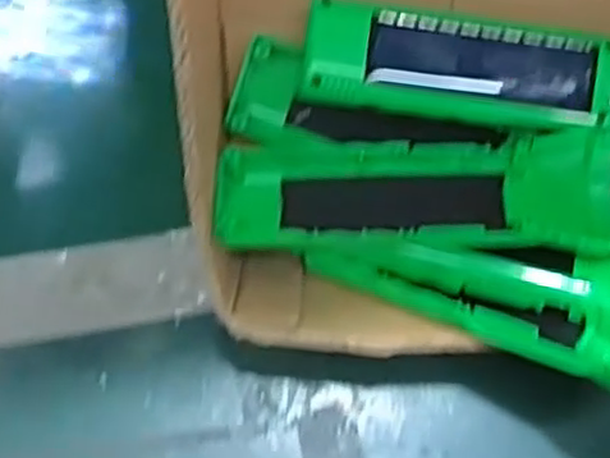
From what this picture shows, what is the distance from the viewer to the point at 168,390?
381mm

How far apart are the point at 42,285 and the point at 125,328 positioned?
0.04 m

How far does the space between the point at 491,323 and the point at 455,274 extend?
27mm

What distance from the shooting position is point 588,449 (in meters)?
0.38

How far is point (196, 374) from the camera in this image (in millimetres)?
383

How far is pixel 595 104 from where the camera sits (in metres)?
0.34

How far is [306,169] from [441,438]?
134 millimetres

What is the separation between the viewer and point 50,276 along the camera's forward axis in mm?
390

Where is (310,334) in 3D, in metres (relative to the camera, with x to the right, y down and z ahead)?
(0.002, 0.043, 0.336)

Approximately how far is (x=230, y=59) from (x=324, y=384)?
0.15 metres

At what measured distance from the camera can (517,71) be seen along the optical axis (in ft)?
1.11

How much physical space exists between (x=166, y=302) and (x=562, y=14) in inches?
8.63

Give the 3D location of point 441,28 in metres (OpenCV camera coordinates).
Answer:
(0.055, -0.080, 0.334)

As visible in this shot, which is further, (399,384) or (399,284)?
(399,384)

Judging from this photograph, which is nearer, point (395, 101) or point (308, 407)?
point (395, 101)

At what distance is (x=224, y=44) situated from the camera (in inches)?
14.14

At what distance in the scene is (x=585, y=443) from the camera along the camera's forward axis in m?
0.38

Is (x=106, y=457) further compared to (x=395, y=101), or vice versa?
(x=106, y=457)

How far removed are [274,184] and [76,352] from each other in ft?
0.40

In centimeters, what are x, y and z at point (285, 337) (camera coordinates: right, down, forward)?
(-0.8, 4.3, 33.5)

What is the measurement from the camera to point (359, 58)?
329 mm
